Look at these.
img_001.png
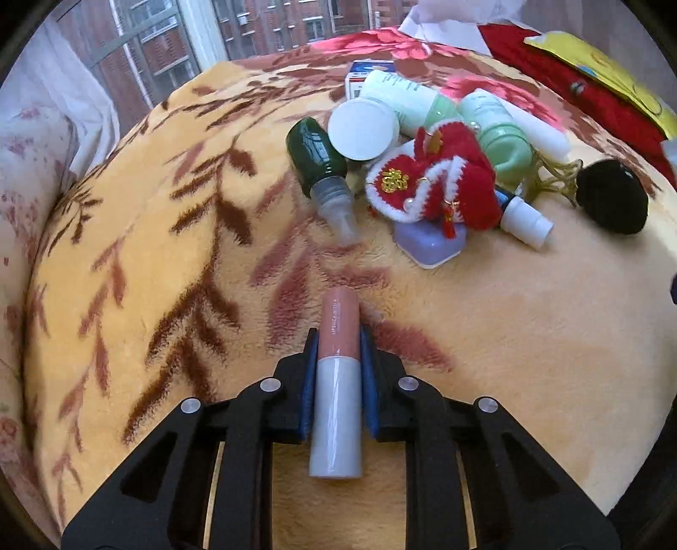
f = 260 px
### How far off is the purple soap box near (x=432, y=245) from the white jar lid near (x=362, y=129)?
roughly 7.1 centimeters

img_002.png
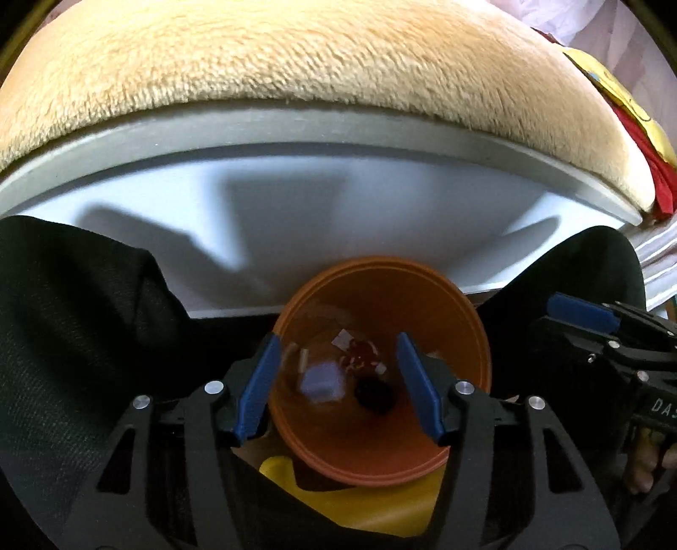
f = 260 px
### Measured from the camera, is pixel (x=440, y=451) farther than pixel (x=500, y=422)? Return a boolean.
true

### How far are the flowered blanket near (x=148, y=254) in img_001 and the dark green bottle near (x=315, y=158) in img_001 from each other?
roughly 12.8 centimeters

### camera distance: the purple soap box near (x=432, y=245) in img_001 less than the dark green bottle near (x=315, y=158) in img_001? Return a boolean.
true

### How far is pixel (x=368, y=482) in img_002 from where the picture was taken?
roughly 18.3 centimeters

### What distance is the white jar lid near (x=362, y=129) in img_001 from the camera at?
roughly 12.3 centimeters

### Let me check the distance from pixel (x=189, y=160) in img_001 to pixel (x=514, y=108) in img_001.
roughly 31.5 centimeters

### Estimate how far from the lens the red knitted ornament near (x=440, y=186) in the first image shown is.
roughly 10.4 centimeters

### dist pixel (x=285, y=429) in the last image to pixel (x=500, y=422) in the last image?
roughly 18.9 centimeters

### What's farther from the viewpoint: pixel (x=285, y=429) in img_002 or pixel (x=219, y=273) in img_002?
pixel (x=219, y=273) in img_002

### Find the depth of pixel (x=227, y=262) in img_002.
roughly 23.4 centimeters

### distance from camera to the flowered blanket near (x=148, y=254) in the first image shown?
roughly 14.2 centimeters

